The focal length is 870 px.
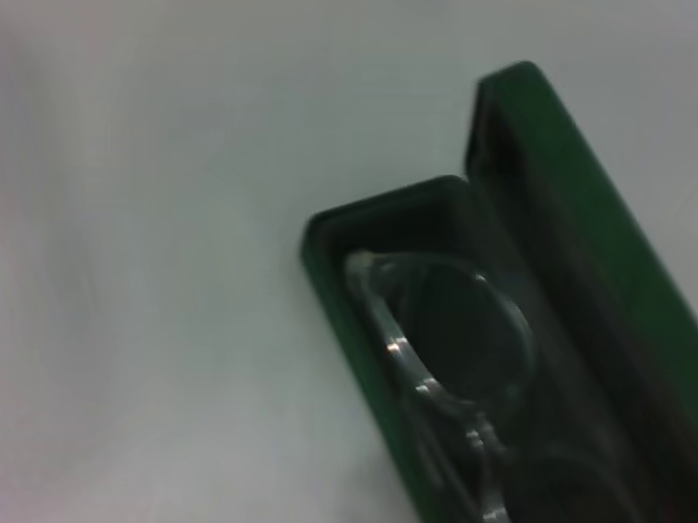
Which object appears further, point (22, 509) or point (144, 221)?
point (144, 221)

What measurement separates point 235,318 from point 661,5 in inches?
10.48

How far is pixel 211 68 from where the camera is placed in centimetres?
33.6

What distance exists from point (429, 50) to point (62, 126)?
15.2 cm

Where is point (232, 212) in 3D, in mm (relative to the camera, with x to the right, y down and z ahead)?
(-41, -17, 308)

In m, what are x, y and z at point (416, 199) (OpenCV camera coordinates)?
(0.024, -0.022, 0.305)

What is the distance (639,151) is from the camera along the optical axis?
370 millimetres

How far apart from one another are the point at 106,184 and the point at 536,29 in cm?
20.3

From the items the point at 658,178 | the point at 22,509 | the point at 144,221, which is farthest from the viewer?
the point at 658,178

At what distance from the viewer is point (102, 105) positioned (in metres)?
0.317

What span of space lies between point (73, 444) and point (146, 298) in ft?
0.172

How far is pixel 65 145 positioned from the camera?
30.6 cm

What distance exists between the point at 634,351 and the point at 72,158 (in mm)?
196

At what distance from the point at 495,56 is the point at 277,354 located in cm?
17.2

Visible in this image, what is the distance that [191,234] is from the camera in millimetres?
301

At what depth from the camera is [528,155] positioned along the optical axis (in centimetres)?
24.9

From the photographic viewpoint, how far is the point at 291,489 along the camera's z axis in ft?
0.873

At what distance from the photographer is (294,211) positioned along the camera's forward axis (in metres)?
0.314

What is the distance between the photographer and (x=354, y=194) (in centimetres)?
32.4

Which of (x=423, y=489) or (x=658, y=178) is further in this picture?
(x=658, y=178)

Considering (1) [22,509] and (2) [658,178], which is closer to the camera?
(1) [22,509]

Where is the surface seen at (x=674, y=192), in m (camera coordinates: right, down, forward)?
(0.136, -0.029, 0.364)

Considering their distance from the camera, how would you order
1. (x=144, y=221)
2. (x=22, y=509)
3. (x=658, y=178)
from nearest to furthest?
(x=22, y=509)
(x=144, y=221)
(x=658, y=178)
